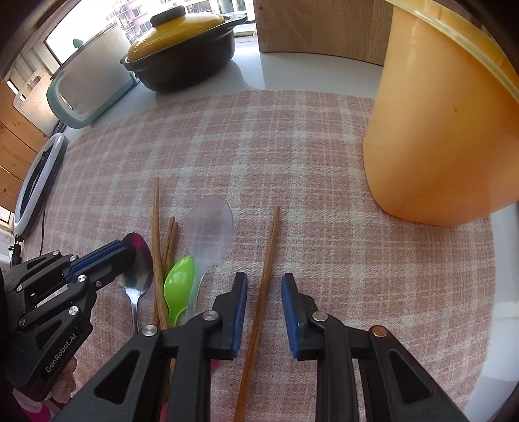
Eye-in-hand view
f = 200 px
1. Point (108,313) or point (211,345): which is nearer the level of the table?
Point (108,313).
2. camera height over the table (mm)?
Around 135 mm.
